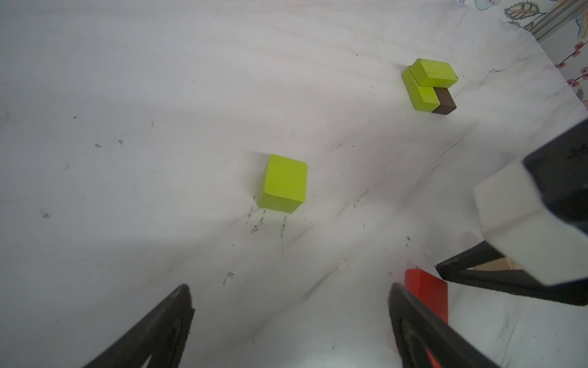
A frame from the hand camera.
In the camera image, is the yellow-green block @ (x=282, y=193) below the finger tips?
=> No.
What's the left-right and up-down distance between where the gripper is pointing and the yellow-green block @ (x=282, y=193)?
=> To line the gripper up with the yellow-green block @ (x=282, y=193), it should move 0.2 inches left and 0.6 inches up.
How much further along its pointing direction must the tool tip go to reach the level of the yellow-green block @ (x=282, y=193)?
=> To be level with the yellow-green block @ (x=282, y=193), the gripper must still advance 2.4 inches.
